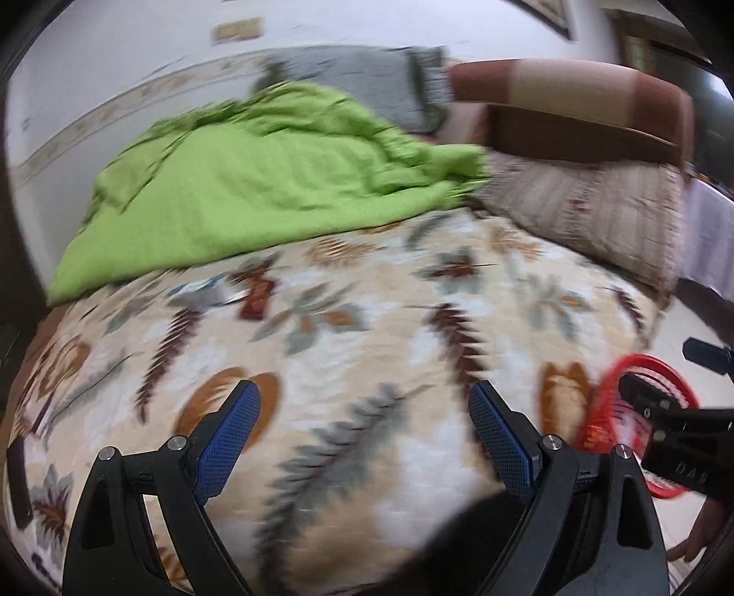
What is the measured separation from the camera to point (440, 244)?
54.2cm

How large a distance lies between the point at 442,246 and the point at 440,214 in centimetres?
19.2

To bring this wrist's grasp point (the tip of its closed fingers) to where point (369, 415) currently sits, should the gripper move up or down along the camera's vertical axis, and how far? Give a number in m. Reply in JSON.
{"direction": "down", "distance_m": 0.065}

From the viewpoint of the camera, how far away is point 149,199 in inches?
19.23

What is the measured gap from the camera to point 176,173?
52.1 cm

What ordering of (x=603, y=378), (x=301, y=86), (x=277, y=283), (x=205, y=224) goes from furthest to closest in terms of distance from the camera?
1. (x=301, y=86)
2. (x=205, y=224)
3. (x=277, y=283)
4. (x=603, y=378)

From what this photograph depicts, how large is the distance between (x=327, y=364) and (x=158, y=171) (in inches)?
25.83

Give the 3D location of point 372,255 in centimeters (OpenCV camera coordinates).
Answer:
(1.2, -8.7, 48.5)

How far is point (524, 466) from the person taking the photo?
0.06 metres

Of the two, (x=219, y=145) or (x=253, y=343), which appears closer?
(x=253, y=343)

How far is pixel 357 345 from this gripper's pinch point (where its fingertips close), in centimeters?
19.3

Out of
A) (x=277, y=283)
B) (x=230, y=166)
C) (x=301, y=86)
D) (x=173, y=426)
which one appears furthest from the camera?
(x=301, y=86)

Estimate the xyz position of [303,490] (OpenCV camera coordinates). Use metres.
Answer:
(-0.049, 0.147, 0.184)

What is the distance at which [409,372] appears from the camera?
28.2 cm

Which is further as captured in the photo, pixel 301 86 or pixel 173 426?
pixel 301 86

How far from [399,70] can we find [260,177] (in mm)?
660

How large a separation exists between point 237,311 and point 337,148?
53.7 centimetres

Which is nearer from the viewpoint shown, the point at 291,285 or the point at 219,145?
the point at 291,285

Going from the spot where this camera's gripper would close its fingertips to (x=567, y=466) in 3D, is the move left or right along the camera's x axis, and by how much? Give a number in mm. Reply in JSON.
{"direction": "right", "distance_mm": 57}

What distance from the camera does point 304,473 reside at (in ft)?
0.64

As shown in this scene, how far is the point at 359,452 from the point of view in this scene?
212 millimetres

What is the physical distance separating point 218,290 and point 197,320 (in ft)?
0.19

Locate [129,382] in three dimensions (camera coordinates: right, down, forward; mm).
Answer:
(-310, 101, 264)

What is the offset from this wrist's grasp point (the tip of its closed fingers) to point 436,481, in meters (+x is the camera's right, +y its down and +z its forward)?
(0.058, 0.108, 0.061)

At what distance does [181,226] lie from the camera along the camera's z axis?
51.0cm

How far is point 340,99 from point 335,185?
0.977 ft

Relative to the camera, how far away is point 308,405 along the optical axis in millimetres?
253
